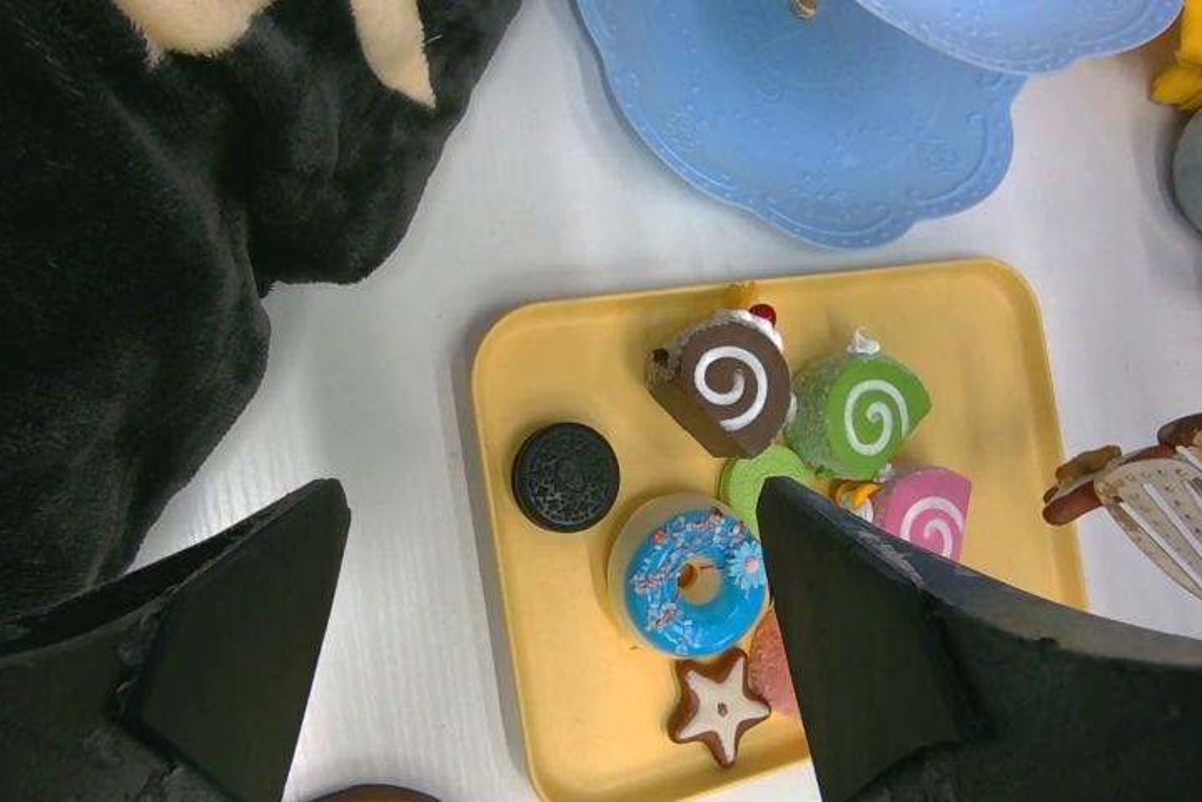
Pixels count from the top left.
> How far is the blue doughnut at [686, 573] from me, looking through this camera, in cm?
30.3 centimetres.
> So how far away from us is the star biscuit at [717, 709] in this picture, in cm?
It's about 31.6 centimetres away.
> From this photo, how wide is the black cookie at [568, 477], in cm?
Roughly 4.6 centimetres.
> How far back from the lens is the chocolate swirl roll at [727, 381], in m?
Looks like 0.302 metres.
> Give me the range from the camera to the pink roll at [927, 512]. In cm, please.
Somewhere near 32.5 centimetres.
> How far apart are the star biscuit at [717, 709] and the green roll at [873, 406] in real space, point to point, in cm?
15.1 centimetres
